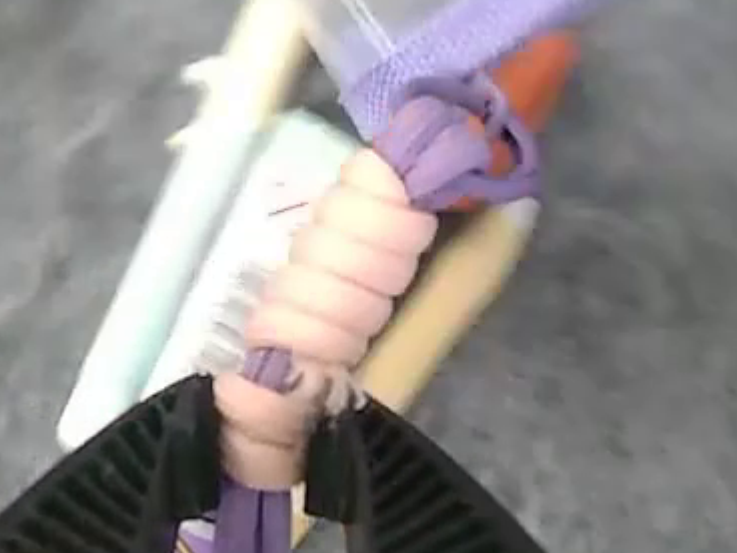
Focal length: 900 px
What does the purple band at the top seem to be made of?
Woven fabric or mesh
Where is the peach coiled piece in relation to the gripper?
Its lower end is between the two black gripper fingers.
Depth to pixel (x=649, y=425), please. Roughly is fine. Spell it out.
one hundred eighty-three millimetres
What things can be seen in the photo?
A peach coiled piece with purple cord, a purple mesh band, a pale green and cream stick, a white label, a tan stick, something orange and black gripper fingers on a grey surface.
